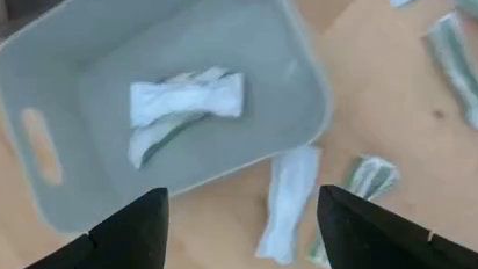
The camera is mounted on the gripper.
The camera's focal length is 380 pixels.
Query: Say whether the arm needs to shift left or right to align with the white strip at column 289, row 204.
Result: Right.
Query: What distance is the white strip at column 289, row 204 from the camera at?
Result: About 10.6 inches.
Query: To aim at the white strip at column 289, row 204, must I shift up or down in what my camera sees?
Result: Down.
